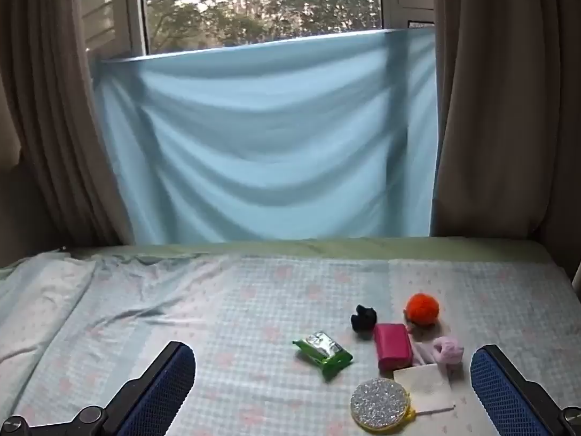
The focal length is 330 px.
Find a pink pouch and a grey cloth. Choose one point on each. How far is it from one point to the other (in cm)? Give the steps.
Pink pouch: at (392, 339), depth ≈ 65.5 cm
Grey cloth: at (525, 1), depth ≈ 48.6 cm
Gap across the image ≈ 81.5 cm
Depth gap = 65.5 - 48.6 = 16.9 cm
Straight-line distance = √(gap across the image² + depth gap²) = √(81.5² + 16.9²) = 83.2 cm
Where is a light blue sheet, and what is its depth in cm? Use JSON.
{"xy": [297, 138], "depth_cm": 101.9}
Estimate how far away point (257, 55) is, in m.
0.887
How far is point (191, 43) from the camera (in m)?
0.937
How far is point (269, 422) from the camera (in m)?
0.547
